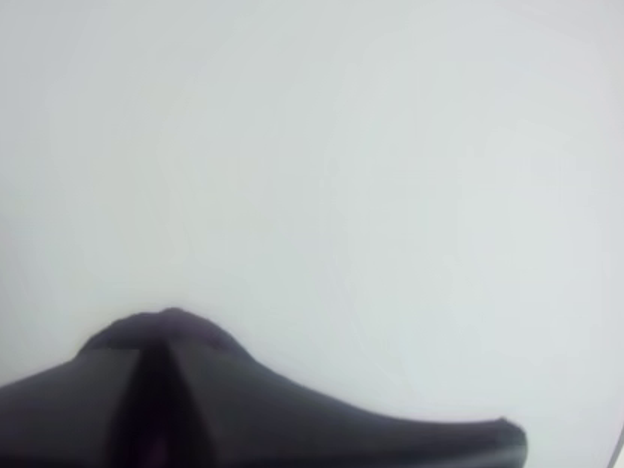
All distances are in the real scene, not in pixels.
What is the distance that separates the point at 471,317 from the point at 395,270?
125 mm

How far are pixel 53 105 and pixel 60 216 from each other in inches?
5.22

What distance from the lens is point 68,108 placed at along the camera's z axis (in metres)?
0.52

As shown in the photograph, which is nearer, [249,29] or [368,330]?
[249,29]

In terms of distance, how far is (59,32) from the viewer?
502mm

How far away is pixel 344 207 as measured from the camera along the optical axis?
0.58 m

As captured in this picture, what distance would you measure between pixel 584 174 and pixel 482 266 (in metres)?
0.18

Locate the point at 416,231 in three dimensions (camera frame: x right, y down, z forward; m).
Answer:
(0.122, -0.002, 0.593)

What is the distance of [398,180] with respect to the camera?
1.893 feet

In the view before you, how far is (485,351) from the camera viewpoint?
2.100 ft

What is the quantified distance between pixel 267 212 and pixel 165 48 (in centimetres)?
21.3

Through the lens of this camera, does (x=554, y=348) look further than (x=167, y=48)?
Yes

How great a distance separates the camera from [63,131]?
52.8 cm

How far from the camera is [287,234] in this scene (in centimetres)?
58.0

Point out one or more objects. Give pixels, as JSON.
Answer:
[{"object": "shirt", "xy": [165, 330]}]

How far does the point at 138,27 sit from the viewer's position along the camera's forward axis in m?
0.51

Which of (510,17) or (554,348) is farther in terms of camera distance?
(554,348)

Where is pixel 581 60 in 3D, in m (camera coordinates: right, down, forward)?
(0.356, -0.204, 0.564)
